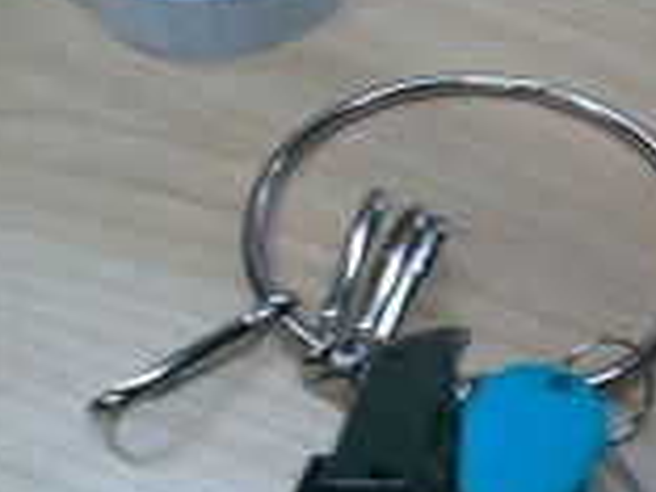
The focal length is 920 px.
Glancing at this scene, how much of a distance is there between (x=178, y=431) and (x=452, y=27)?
0.374ft

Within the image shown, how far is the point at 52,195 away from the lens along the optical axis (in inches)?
7.71

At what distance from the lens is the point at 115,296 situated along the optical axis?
0.582ft

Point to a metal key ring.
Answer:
(473, 90)

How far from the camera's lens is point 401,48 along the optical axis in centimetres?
21.3

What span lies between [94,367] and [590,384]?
8.6cm

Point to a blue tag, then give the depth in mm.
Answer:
(523, 473), 122 mm

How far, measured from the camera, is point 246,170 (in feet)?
0.638

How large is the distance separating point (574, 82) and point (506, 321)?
0.066 metres

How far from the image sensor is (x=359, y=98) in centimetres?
20.1

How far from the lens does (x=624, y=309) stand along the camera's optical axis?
160 mm

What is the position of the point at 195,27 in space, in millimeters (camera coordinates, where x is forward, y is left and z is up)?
(213, 27, 47)

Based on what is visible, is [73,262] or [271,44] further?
[271,44]

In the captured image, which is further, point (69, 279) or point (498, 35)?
point (498, 35)

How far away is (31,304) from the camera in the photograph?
0.586ft

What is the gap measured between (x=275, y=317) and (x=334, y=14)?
88 millimetres

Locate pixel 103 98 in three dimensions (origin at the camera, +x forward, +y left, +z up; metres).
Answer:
(0.213, 0.046, 0.031)

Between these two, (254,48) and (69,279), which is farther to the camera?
(254,48)

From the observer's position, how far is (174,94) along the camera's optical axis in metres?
0.211
